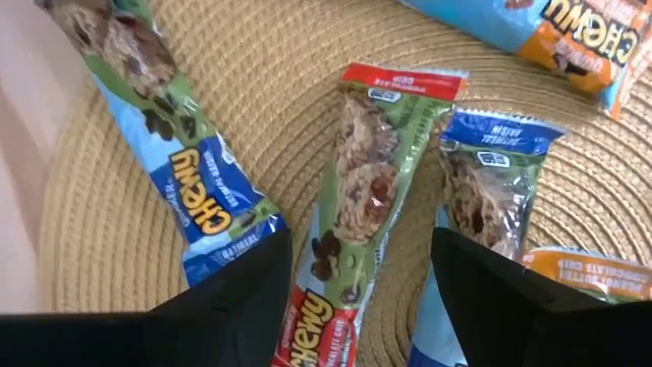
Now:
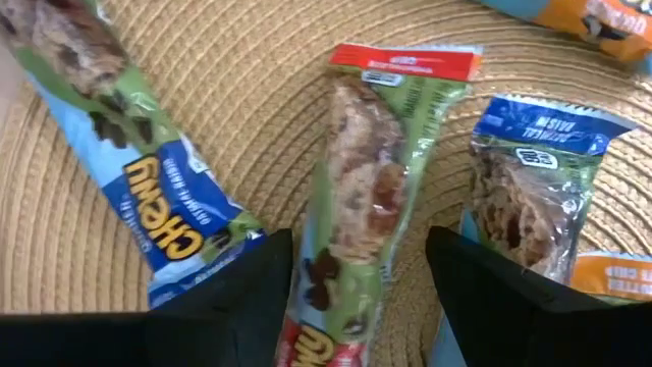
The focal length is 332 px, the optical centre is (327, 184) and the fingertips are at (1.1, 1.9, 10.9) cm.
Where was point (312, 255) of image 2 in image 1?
[319, 236]
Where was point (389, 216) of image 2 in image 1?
[383, 207]
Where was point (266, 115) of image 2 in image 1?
[287, 119]
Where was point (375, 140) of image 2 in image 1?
[374, 145]
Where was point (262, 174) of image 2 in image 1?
[281, 168]
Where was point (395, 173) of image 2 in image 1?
[389, 173]
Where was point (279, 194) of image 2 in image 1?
[295, 185]
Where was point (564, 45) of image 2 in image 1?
[540, 74]
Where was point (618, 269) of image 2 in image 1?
[568, 262]
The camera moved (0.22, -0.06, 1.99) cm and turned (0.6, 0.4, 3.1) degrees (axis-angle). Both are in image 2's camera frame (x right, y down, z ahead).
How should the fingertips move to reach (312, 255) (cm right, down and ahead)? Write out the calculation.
In image 1: (319, 236)
Lens distortion: small
Without the rotation = (319, 236) rotated by (-0.6, -0.4, -3.1) degrees = (320, 240)
Parallax in y = 240 - 255 = -15 px
Pixels from centre = 240 - 184 = 56 px
Depth = (focal length * move down - pixels from centre * move ahead) / parallax = (332 * (-0.06) - 56 * 1.99) / (-15) = (-19.92 - 111.44) / (-15) = -131.36 / (-15) = 8.8 cm
Right of the camera = (x - centre x) * depth / focal length = (312 - 327) * 8.8 / 332 = -0.4 cm
Down from the camera = (y - centre y) * depth / focal length = (255 - 184) * 8.8 / 332 = 1.9 cm
From the fingertips = (right, down, depth) - fingertips = (-0.4, 1.9, 8.8) - (1.1, 1.9, 10.9) = (-1.5, 0.0, -2.1) cm
Between the fingers? yes
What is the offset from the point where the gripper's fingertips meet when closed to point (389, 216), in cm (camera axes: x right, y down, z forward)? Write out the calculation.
In image 1: (383, 207)
Lens distortion: small
Without the rotation = (383, 207) rotated by (-0.6, -0.4, -3.1) degrees = (382, 207)
Parallax in y = 207 - 216 = -9 px, too small to triangulate
Depth by eye ~ 9.0 cm
Right of the camera = (x - centre x) * depth / focal length = (389 - 327) * 9.0 / 332 = 1.7 cm
Down from the camera = (y - centre y) * depth / focal length = (216 - 184) * 9.0 / 332 = 0.9 cm
From the fingertips = (right, down, depth) - fingertips = (1.7, 0.9, 9.0) - (1.1, 1.9, 10.9) = (0.6, -1.0, -1.9) cm
Between the fingers? maybe
